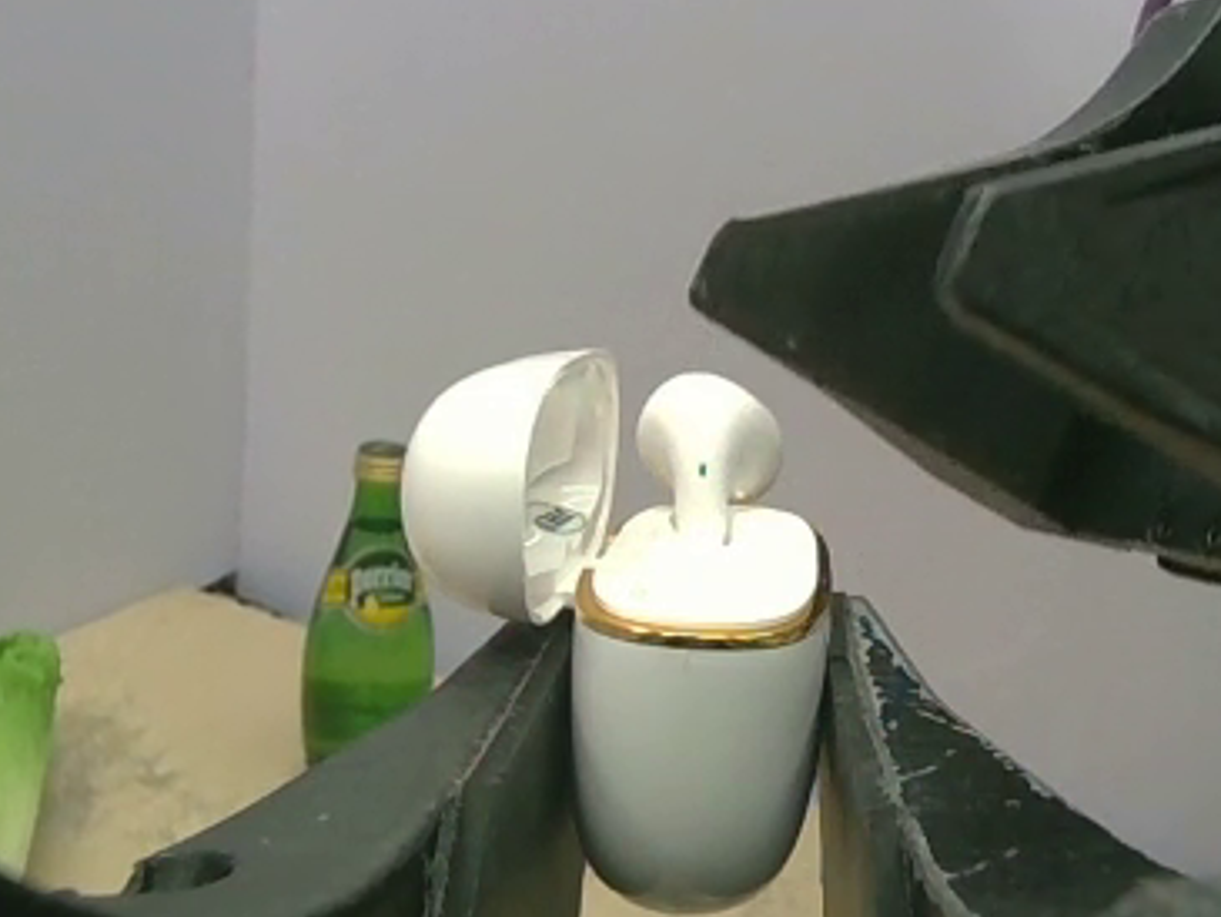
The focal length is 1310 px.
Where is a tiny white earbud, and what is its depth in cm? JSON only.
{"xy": [707, 440], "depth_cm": 14.4}
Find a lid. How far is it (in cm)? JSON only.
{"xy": [506, 490], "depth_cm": 11.2}
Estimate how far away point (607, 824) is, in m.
0.112
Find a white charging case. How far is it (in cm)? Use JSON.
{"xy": [700, 650], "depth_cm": 10.6}
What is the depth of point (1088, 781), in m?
0.737
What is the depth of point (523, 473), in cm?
11.3
